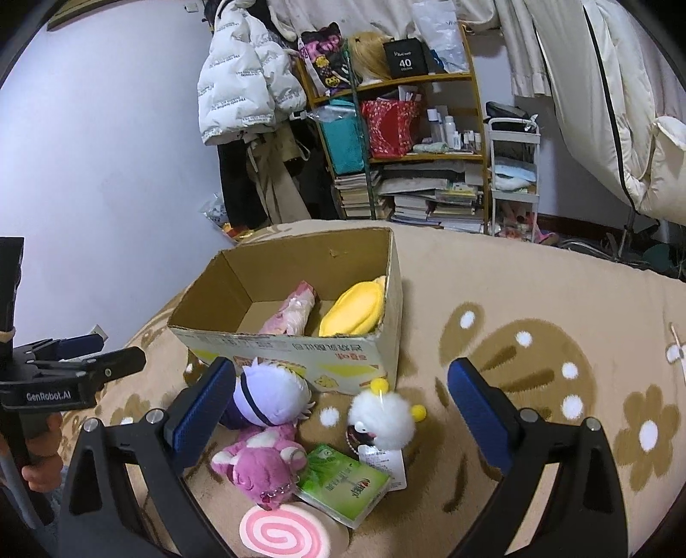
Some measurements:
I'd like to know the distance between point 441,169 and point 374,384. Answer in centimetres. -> 102
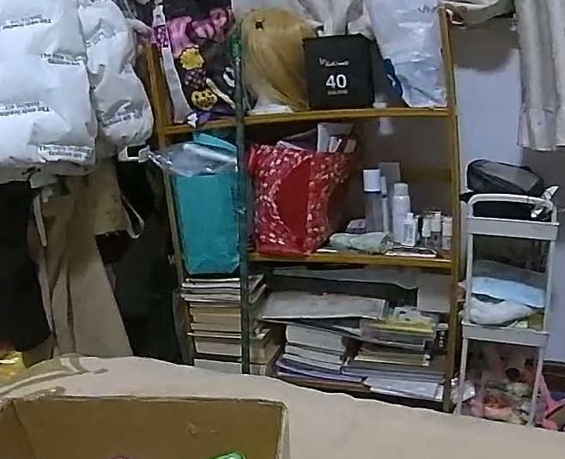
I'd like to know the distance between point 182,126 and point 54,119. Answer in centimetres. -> 33
